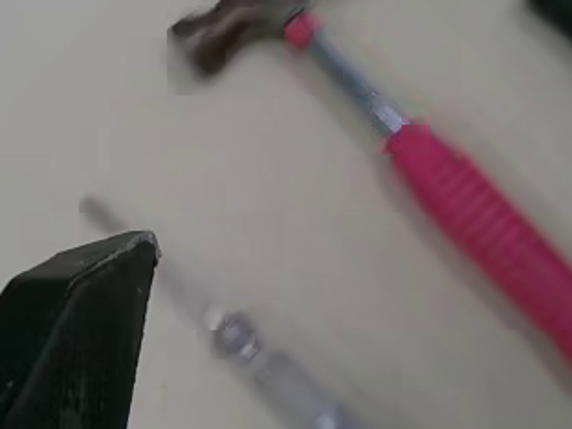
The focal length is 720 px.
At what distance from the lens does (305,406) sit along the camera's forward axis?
8.51 inches

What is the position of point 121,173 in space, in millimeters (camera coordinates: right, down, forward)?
(-53, -14, 241)

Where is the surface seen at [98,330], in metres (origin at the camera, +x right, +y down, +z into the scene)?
(-0.020, 0.012, 0.080)

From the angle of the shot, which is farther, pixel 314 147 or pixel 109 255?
pixel 314 147

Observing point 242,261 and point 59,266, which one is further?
point 242,261

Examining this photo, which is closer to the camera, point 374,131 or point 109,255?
point 109,255

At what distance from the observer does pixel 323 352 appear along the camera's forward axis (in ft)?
0.717

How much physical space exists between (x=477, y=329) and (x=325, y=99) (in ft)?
0.289

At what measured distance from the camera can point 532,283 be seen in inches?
8.28

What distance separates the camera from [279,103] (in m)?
0.240

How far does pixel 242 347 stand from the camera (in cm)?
22.2

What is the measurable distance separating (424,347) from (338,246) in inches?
1.59

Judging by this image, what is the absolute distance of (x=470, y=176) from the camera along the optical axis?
0.713 feet

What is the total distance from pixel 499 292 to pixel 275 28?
11.1cm

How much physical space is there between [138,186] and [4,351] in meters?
0.174

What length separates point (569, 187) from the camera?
0.222 meters

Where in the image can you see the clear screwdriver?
[272, 369]

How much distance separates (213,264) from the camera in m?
0.230
